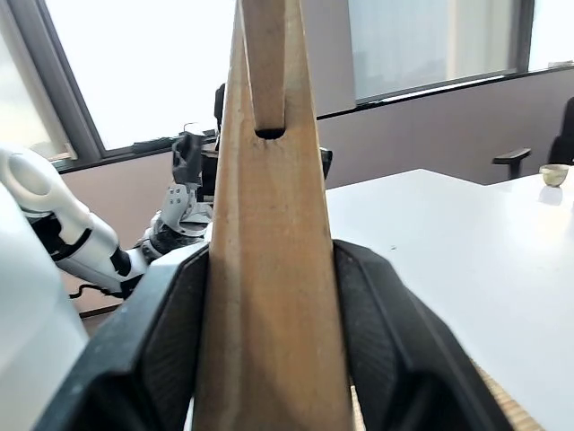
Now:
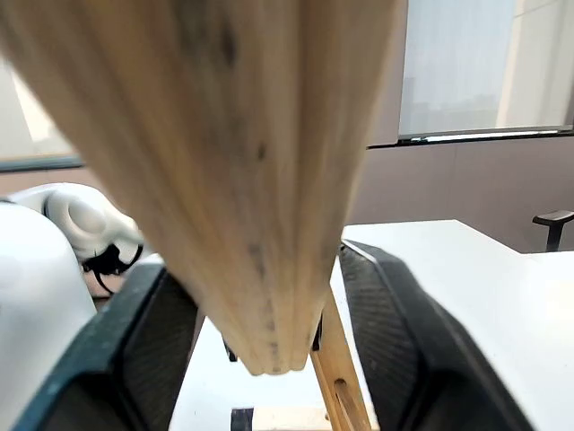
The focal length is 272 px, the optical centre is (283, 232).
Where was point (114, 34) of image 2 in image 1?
out of view
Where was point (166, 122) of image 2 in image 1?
out of view
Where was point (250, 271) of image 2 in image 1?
moved
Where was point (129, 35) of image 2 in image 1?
out of view
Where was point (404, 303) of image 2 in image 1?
on the gripper
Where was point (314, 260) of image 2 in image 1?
moved
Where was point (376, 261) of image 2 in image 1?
on the gripper
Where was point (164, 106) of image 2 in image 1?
out of view
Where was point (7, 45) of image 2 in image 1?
out of view
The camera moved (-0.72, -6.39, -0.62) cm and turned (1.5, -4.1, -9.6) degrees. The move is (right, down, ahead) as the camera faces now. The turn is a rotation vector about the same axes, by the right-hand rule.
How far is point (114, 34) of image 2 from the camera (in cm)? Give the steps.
In image 1: out of view, so can't triangulate
Depth by eye ≈ 3.3 cm
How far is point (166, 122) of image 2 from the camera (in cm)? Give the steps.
In image 1: out of view, so can't triangulate
Depth by eye ≈ 4.0 cm
